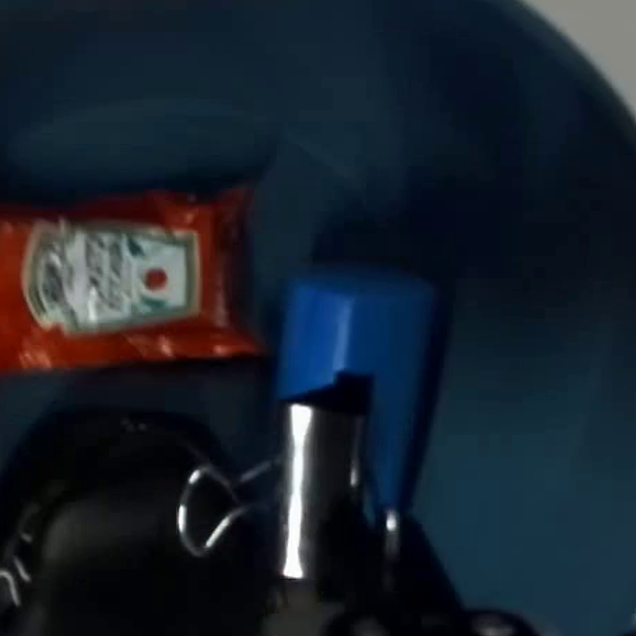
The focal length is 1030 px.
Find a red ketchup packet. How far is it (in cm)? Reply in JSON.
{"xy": [78, 287], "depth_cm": 19.2}
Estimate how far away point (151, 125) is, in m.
0.19
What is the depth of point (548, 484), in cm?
20.1
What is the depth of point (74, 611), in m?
0.16
